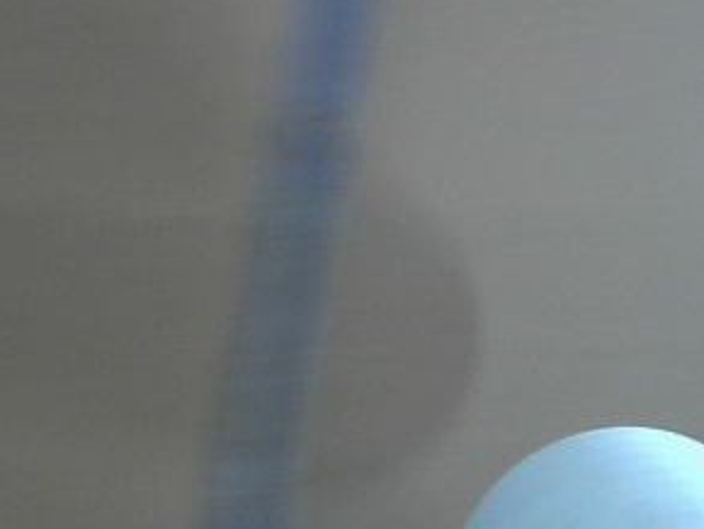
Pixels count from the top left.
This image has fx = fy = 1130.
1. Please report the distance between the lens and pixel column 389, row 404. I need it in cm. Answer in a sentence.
Pixel column 389, row 404 appears at a camera distance of 22.2 centimeters.
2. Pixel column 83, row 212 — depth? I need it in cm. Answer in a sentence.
The range from the camera to pixel column 83, row 212 is 20.0 centimeters.
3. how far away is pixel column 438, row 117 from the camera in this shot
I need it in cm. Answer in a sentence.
Pixel column 438, row 117 lies at roughly 21.0 centimeters from the camera.
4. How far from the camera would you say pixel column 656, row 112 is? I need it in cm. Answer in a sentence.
From where the picture was taken, pixel column 656, row 112 is about 21.9 centimeters away.
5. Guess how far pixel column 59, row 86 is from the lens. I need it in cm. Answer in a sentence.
From the viewpoint of this photo, pixel column 59, row 86 is 19.4 centimeters away.
